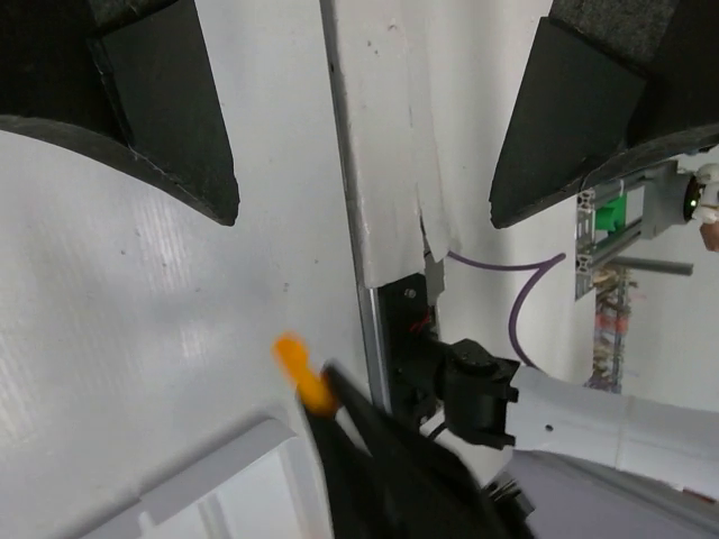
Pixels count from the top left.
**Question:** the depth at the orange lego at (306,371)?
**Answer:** 182 millimeters

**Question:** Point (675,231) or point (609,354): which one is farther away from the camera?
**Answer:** Point (609,354)

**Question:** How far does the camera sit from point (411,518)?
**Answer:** 148 millimeters

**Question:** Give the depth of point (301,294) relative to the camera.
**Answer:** 422 millimeters

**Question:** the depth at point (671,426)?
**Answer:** 341 millimeters

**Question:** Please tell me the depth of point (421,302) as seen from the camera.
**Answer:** 525 millimeters

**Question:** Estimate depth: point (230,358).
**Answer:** 382 millimeters

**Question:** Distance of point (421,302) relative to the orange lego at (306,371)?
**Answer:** 357 millimeters

